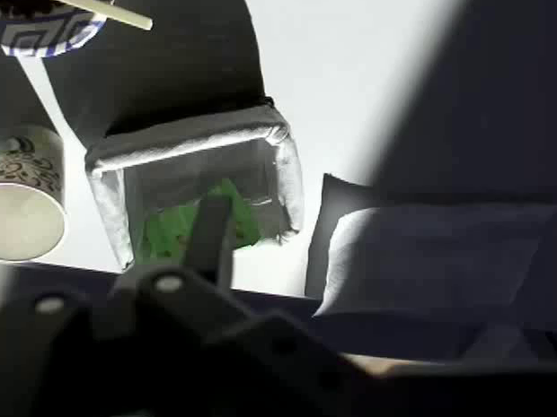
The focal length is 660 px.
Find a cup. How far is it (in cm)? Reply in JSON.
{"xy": [10, 212], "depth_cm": 59.9}
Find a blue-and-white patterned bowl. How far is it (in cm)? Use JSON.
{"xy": [41, 37], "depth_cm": 54.4}
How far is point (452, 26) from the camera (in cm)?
63.1
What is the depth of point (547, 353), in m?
1.20
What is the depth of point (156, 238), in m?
0.63
